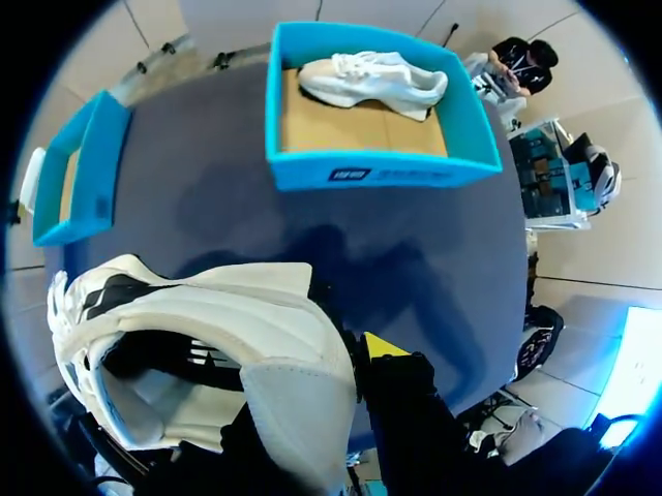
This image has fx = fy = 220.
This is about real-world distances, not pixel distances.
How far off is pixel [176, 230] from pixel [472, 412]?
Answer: ~250.4 cm
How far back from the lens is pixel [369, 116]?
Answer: ~37.3 cm
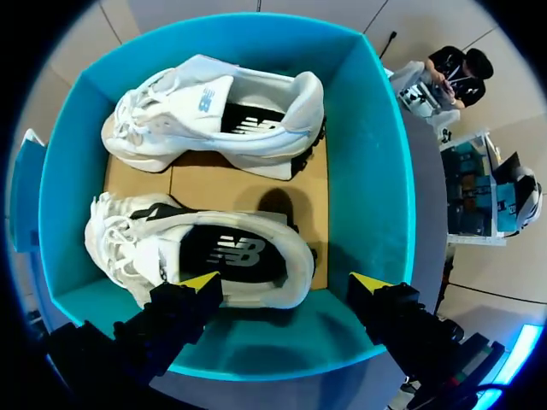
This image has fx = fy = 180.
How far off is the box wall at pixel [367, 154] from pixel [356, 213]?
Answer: ~5.8 cm
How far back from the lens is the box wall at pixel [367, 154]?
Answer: ~14.5 cm
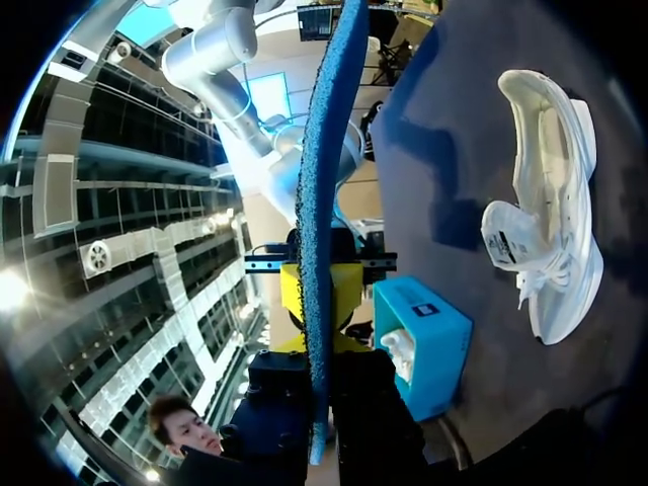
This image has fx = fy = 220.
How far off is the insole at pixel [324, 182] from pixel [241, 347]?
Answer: ~726.5 cm
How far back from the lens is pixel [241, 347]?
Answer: ~602.3 cm
